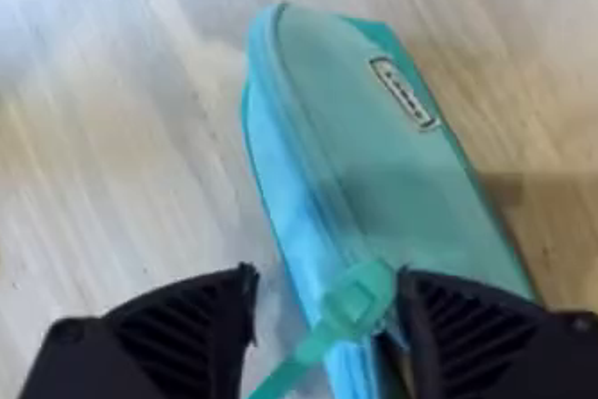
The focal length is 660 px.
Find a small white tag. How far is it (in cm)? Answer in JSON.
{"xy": [387, 72], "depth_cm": 24.6}
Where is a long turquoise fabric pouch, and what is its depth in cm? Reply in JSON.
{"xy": [375, 203], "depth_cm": 22.5}
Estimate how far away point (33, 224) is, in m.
0.35
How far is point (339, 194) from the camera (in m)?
0.22
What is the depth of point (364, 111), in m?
0.23
